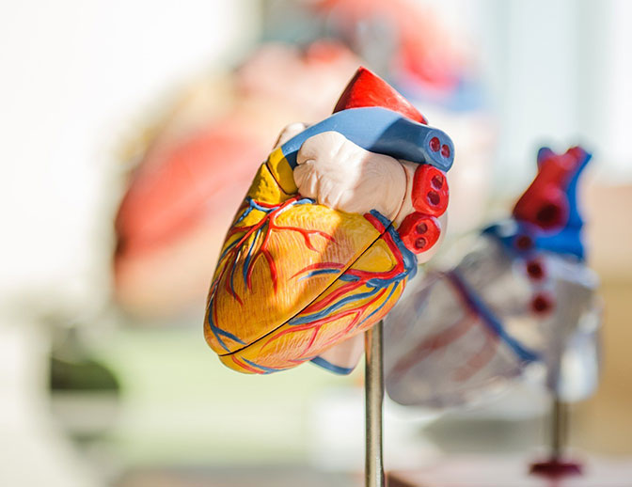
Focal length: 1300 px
> Estimate the actual length of the blue tubular vessel located at 381,136. Use mm.
Approximately 66 millimetres
> How wide is the metal support rod located at 559,428 where the fingers would close on it, in mm?
Approximately 8 millimetres
> Measure the width of the blue tubular vessel located at 381,136 from the image. Use mm.
Approximately 18 millimetres
> which one is more distant the metal support rod located at 559,428 or the blue tubular vessel located at 381,136
The metal support rod
